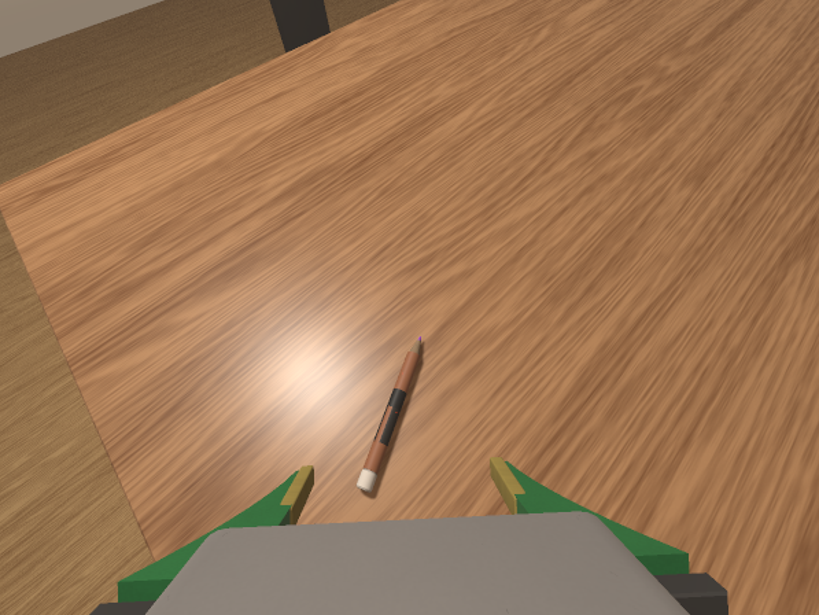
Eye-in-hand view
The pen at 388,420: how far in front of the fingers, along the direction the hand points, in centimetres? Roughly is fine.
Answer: about 9 cm
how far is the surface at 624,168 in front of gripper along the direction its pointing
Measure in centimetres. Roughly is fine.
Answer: about 21 cm
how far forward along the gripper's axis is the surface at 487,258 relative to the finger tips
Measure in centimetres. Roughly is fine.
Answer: about 17 cm
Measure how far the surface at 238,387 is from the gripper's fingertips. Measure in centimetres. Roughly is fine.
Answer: about 17 cm
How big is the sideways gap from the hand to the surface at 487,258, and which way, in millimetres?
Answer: 77 mm to the right
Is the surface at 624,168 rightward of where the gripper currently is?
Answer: yes
